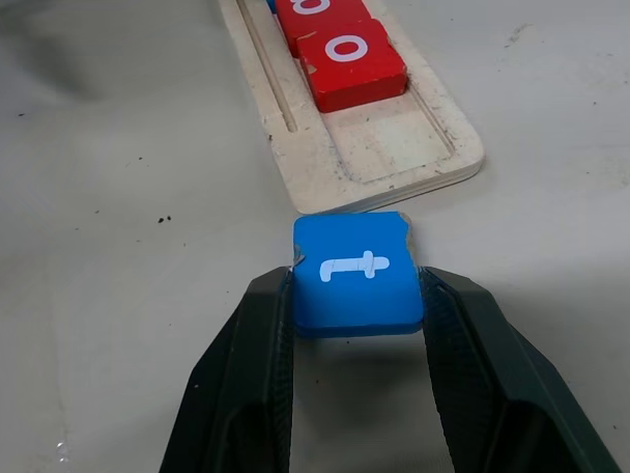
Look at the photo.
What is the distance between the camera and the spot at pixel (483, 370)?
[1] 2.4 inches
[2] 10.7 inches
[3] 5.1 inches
1
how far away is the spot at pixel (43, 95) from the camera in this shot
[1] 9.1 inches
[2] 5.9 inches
2
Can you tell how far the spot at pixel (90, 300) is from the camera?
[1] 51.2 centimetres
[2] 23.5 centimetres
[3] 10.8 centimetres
3
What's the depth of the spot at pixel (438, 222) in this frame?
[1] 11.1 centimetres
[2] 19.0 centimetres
1
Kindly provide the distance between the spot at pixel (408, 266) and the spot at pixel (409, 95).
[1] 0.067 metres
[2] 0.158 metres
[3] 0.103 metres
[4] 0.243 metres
1
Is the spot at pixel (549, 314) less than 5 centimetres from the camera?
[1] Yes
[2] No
2
